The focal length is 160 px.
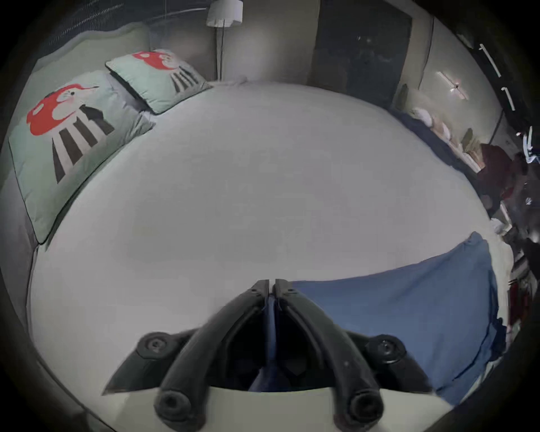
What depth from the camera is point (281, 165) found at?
221 millimetres

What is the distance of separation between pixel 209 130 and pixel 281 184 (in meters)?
0.217

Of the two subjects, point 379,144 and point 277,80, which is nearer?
point 379,144

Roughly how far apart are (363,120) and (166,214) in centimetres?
60.2

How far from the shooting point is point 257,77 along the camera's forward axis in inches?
67.34

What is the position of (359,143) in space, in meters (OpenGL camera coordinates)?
(0.197, 0.161, -0.295)

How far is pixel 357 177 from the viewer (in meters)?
0.220

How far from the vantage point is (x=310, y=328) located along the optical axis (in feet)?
0.198

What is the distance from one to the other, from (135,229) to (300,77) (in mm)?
2596

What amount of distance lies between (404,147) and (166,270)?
2.010 feet

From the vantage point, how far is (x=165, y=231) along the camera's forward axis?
15.0cm

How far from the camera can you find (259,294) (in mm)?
89

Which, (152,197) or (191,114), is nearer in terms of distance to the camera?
(152,197)

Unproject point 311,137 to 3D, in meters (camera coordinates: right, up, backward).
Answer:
(0.082, 0.156, -0.284)

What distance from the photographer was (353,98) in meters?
0.696

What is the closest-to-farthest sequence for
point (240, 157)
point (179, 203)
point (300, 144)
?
point (179, 203) < point (240, 157) < point (300, 144)

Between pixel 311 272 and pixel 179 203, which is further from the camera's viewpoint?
pixel 179 203

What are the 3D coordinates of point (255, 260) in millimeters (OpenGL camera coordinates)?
(-13, -39, -140)

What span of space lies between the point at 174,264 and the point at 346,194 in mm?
216

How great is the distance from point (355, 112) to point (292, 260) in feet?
2.042

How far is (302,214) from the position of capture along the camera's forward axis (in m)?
0.172

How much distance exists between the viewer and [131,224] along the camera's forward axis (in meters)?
0.150

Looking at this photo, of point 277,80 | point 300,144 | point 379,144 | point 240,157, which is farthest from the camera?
point 277,80
